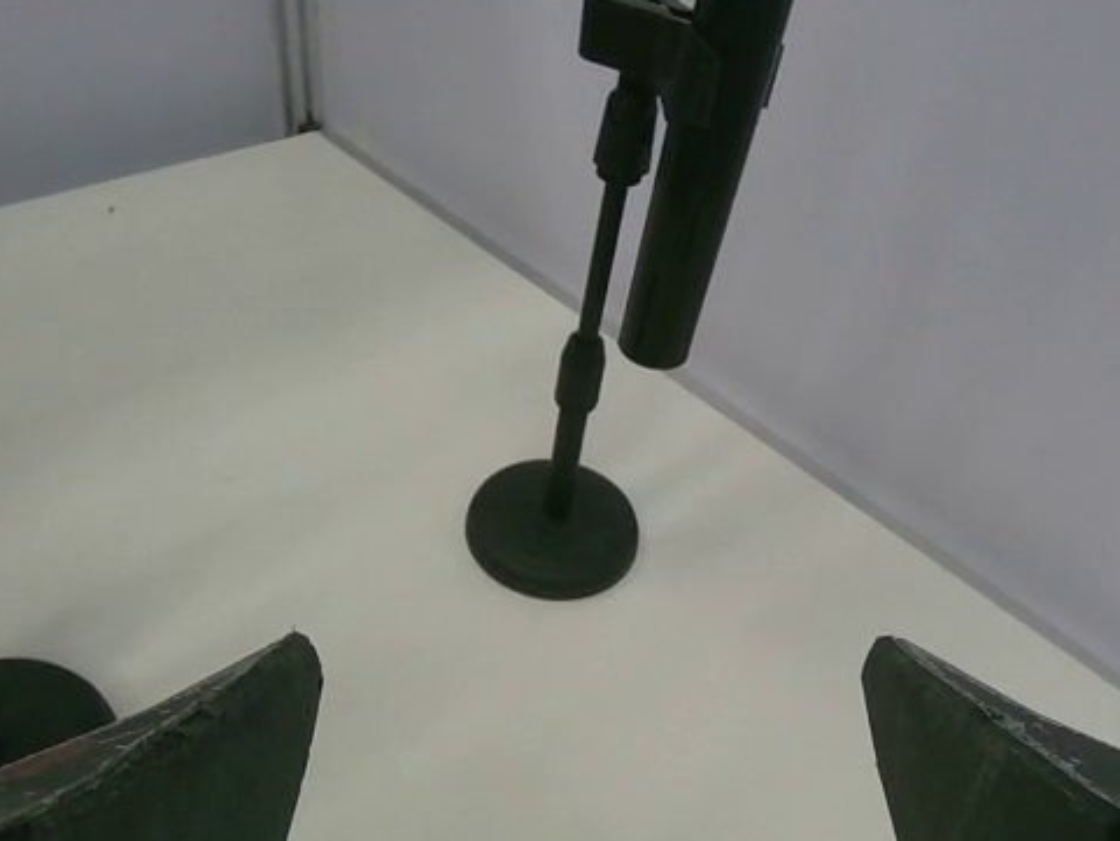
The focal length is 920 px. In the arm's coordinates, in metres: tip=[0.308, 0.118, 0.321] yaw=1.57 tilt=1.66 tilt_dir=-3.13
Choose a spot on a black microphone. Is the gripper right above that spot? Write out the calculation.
Black microphone: at (743, 8)
Going straight down, the gripper lands: below the picture
Gap right in the picture ≈ 0.045 m
Gap up in the picture ≈ 0.272 m
Picture right, in the arm's axes = (cos(yaw), sin(yaw)) = (cos(1.57), sin(1.57)) = (0.001, 1.000)
Picture up, in the arm's axes = (-sin(yaw), cos(yaw)) = (-1.000, 0.001)
Move = gap right × picture right + gap up × picture up = 0.045 × (0.001, 1.000) + 0.272 × (-1.000, 0.001) = (-0.272, 0.045) m
Goal = tip + move = (0.308, 0.118) + (-0.272, 0.045) = (0.036, 0.163) m
Length of the move = √((-0.272)² + 0.045²) = 0.276 m
Lined up (within 0.02 m)? 0.276 ≥ 0.02, so no
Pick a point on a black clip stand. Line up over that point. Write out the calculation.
Black clip stand: at (553, 529)
Going straight down, the gripper lands: below the picture
Gap right in the picture ≈ 0.022 m
Gap up in the picture ≈ 0.314 m
Picture right, in the arm's axes = (cos(yaw), sin(yaw)) = (cos(1.57), sin(1.57)) = (0.001, 1.000)
Picture up, in the arm's axes = (-sin(yaw), cos(yaw)) = (-1.000, 0.001)
Move = gap right × picture right + gap up × picture up = 0.022 × (0.001, 1.000) + 0.314 × (-1.000, 0.001) = (-0.314, 0.022) m
Goal = tip + move = (0.308, 0.118) + (-0.314, 0.022) = (-0.006, 0.140) m
Length of the move = √((-0.314)² + 0.022²) = 0.315 m
Lined up before the move (within 0.02 m)? 0.315 ≥ 0.02, so no
